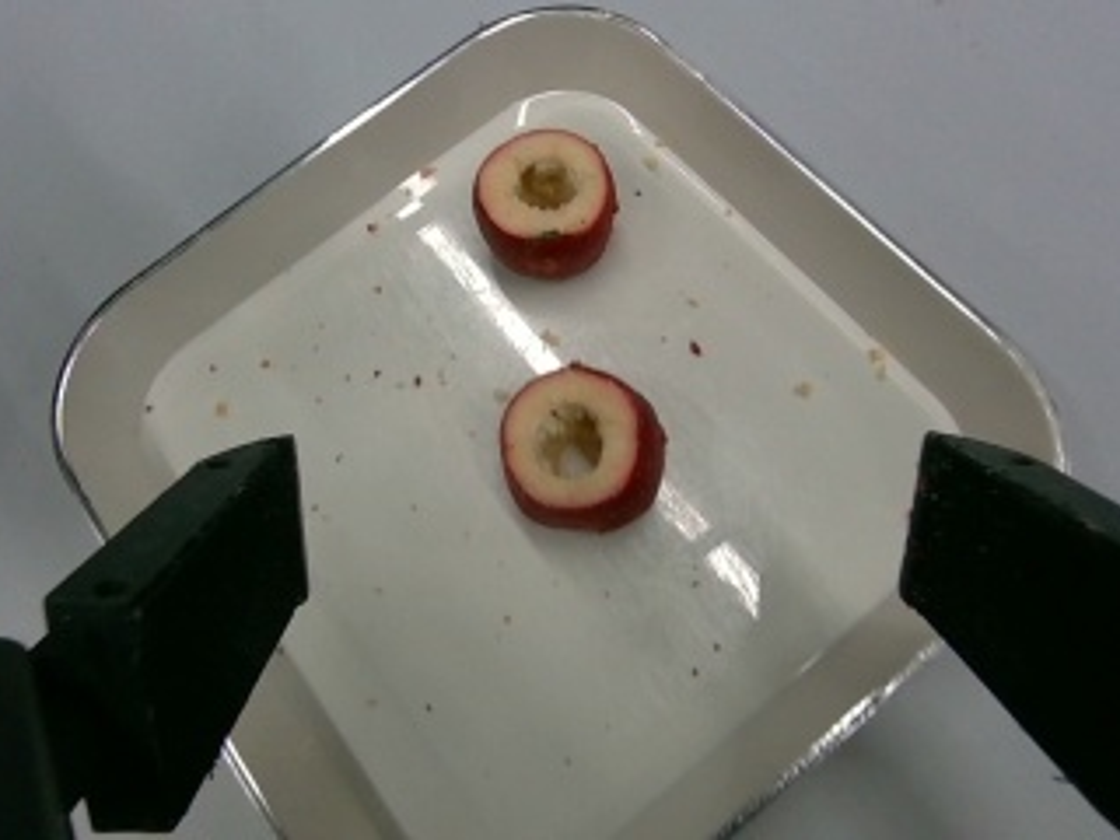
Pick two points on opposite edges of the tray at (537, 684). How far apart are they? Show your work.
True size ~ 15.0 cm
Edge pixels: (323, 149), (786, 781)
Size in the image = sqrt((786 - 323)**2 + (781 - 149)**2) = 783 px
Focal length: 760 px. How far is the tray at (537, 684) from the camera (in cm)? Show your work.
Depth = focal length * true size / size in the image = 760 * 15.0 / 783 = 14.6 cm
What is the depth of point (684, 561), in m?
0.144
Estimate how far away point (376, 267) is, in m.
0.171
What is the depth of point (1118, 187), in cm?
16.0
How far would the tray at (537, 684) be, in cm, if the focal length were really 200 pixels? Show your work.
Depth = focal length * true size / size in the image = 200 * 15.0 / 783 = 3.8 cm
